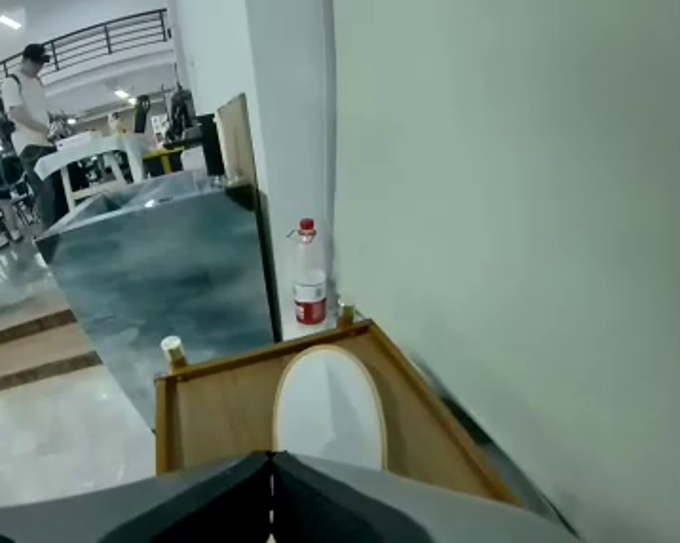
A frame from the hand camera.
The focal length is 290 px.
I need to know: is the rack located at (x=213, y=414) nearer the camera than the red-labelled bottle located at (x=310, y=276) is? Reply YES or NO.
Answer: YES
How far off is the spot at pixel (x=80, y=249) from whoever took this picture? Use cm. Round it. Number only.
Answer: 47
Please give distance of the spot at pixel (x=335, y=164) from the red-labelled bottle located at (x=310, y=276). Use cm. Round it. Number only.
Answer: 27
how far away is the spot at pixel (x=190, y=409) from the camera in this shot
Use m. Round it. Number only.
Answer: 0.26
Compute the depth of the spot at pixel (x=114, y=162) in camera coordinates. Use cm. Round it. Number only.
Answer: 154
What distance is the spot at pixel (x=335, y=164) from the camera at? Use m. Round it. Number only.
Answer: 0.66
